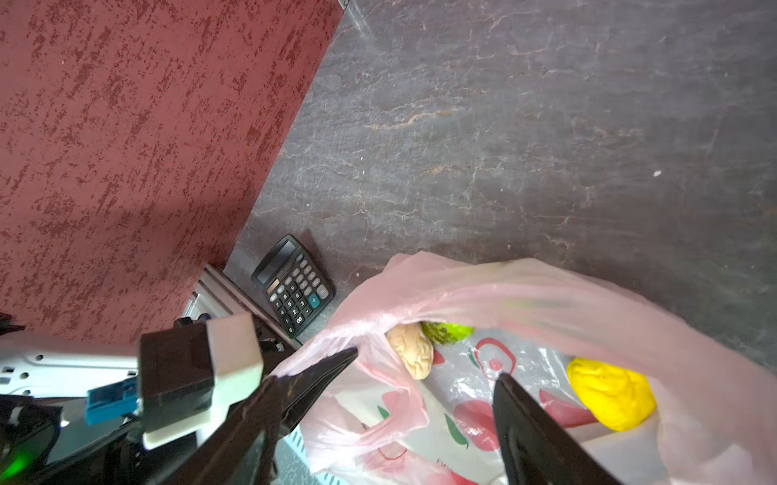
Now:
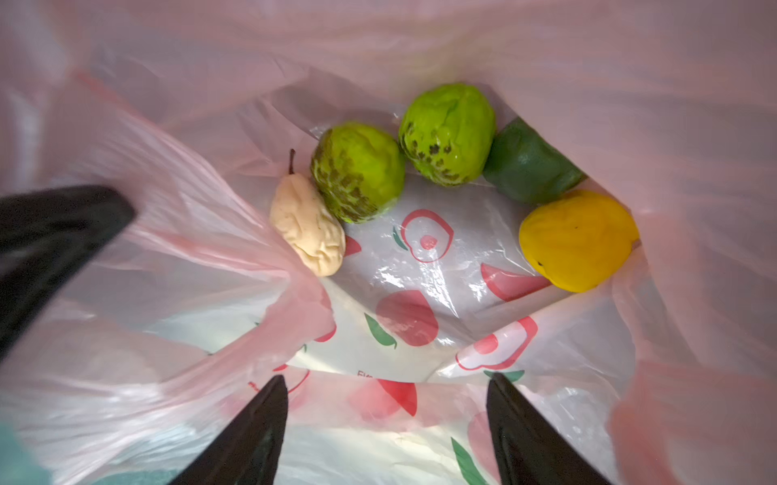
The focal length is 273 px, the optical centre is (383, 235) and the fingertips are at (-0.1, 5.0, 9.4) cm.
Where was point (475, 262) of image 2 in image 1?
[534, 387]
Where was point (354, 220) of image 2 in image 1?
[441, 343]
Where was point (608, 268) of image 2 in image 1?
[636, 416]
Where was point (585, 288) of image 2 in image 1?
[623, 429]
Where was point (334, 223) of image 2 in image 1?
[427, 342]
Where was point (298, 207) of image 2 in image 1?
[406, 331]
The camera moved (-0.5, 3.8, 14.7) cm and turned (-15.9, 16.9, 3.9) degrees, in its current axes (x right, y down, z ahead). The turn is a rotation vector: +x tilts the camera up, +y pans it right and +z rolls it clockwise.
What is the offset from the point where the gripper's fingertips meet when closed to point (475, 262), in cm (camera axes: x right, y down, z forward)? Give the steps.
Match in image 1: (534, 387)
Lens distortion: small
With the camera's turn undone = (534, 387) rotated by (15.9, -16.9, -3.9) degrees = (438, 283)
Shift in x = 438 - 475 = -37 px
Pixels from centre = 438 - 383 = 55 px
Depth = (focal length × move right - pixels from centre × move ahead) / shift = (273 × (-0.5) - 55 × 14.7) / (-37) = (-136.5 - 808.5) / (-37) = -945 / (-37) = 25.5 cm
Right of the camera ≈ 8.5 cm
Down from the camera ≈ 2.4 cm
Offset = (right, down, depth) - fingertips = (8.5, 2.4, 25.5) - (-0.1, 5.0, 9.4) = (8.6, -2.6, 16.1) cm
If I closed now, would that point be between the fingertips? no
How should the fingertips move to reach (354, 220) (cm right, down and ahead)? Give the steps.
Match in image 1: (441, 343)
Lens distortion: small, but non-square pixels can throw off triangulation
Depth ≈ 23.0 cm
Right of the camera = (x - centre x) × depth / focal length = (354 - 383) × 23.0 / 273 = -2.4 cm
Down from the camera = (y - centre y) × depth / focal length = (220 - 235) × 23.0 / 273 = -1.3 cm
Offset = (right, down, depth) - fingertips = (-2.4, -1.3, 23.0) - (-0.1, 5.0, 9.4) = (-2.3, -6.3, 13.6) cm
If I closed now, would that point be between the fingertips? no
